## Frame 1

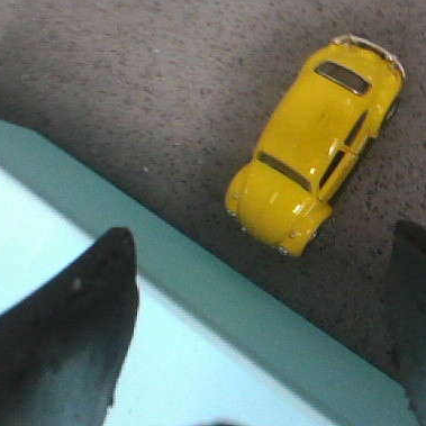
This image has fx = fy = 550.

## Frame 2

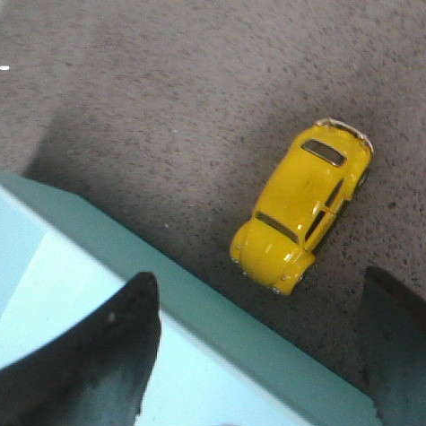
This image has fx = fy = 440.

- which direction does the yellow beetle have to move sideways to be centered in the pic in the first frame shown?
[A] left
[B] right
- [A]
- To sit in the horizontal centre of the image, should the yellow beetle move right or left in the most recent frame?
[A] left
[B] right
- [A]
